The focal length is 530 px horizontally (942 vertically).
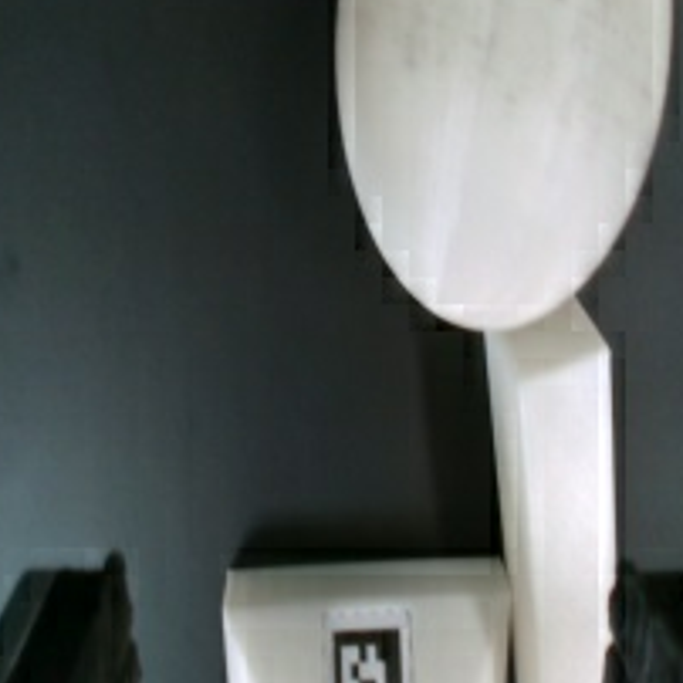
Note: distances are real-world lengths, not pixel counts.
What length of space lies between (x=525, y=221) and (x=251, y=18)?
7.6 centimetres

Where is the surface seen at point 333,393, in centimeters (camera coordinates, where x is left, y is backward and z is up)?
(0.2, -15.5, -0.9)

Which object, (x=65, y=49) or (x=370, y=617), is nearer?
(x=65, y=49)

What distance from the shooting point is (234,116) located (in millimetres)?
135

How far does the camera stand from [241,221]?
0.142 meters

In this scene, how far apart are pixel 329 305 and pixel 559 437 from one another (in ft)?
0.201

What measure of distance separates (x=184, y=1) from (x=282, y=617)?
99mm

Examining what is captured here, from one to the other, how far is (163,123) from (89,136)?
0.76 inches

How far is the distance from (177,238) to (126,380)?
0.029 metres

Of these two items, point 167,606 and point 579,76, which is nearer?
point 579,76

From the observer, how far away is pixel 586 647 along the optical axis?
0.458 ft

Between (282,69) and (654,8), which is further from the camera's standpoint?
(282,69)

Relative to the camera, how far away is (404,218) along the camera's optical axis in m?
0.093

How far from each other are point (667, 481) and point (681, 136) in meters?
0.060

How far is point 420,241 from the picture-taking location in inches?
3.64

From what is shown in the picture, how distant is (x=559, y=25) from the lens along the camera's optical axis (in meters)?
0.075

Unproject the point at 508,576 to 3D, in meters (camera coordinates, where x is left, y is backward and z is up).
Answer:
(-0.050, -0.163, -0.040)

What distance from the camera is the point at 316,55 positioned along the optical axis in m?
0.132

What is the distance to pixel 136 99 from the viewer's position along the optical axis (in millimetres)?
134

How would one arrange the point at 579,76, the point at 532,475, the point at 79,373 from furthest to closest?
the point at 79,373, the point at 532,475, the point at 579,76

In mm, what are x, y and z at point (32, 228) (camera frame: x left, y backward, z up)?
(82, -141, 17)

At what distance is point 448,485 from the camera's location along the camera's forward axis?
0.163 m

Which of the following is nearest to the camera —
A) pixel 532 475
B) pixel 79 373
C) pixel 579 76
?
pixel 579 76
